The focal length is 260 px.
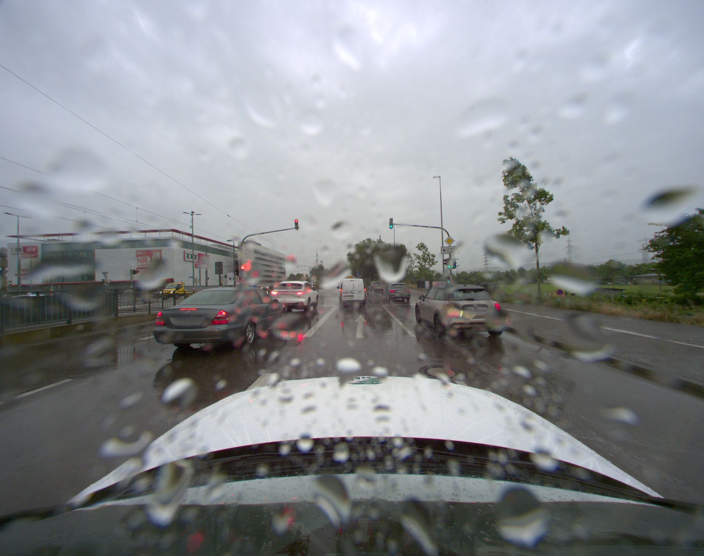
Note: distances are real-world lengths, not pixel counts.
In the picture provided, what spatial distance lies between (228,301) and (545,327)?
8442 millimetres

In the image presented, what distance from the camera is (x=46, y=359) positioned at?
686cm

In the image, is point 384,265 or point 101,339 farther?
point 384,265

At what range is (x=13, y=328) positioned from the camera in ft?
21.4

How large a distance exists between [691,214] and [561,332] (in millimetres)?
38553

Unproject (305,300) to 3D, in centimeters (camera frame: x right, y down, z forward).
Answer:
(-252, 118, 1285)

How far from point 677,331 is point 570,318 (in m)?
2.59

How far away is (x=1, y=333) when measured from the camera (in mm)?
6222

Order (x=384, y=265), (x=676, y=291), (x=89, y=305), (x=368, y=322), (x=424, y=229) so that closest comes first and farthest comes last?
1. (x=89, y=305)
2. (x=368, y=322)
3. (x=424, y=229)
4. (x=676, y=291)
5. (x=384, y=265)

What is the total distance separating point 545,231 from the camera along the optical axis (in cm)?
1390

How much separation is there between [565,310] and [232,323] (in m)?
11.7

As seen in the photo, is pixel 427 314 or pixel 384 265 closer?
pixel 427 314

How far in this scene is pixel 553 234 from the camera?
13865 millimetres

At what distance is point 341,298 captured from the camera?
16.1 m

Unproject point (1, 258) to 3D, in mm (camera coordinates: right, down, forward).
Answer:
(-34054, -1733, 25263)

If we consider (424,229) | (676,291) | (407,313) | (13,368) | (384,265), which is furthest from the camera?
(384,265)

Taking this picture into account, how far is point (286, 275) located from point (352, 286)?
4.68 meters

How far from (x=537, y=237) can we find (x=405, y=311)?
31.3 ft

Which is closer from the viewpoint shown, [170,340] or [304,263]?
[170,340]

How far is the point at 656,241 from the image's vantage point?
29196 mm

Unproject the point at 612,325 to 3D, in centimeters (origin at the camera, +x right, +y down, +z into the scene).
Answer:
(693, 133, 715)

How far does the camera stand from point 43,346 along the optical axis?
254 inches

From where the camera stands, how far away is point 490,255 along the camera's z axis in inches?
799
